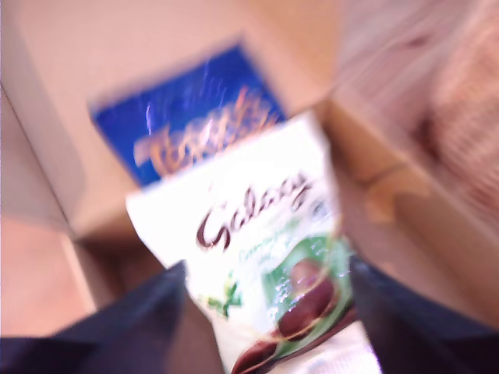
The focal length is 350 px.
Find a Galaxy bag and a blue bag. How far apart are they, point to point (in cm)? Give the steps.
Galaxy bag: at (265, 249), depth ≈ 20.2 cm
Blue bag: at (196, 117), depth ≈ 21.6 cm
Difference across the image ≈ 9.0 cm
Depth difference = 21.6 − 20.2 = 1.4 cm
Distance = √(difference across the image² + depth difference²) = √(9.0² + 1.4²) = 9.1 cm
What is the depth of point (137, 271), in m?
0.253
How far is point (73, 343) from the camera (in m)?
0.068
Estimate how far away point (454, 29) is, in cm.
36.4
